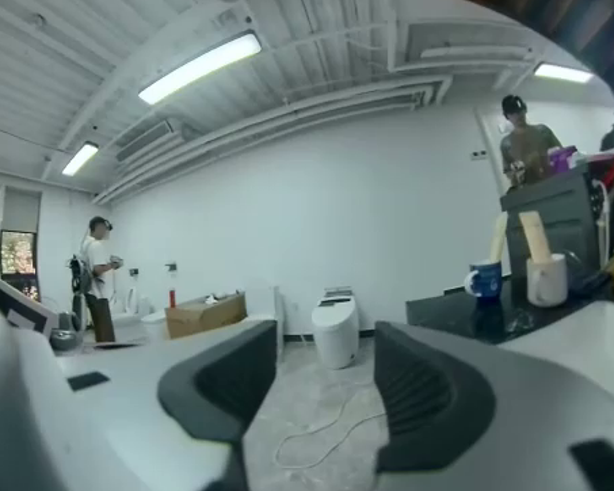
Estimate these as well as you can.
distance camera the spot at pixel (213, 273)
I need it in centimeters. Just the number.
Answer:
255.6
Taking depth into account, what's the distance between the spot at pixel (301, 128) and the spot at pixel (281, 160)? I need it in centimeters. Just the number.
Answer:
45.5
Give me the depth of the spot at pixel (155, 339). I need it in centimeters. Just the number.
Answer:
201.5
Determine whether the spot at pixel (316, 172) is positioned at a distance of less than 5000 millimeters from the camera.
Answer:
yes
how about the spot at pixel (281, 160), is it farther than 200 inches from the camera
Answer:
no
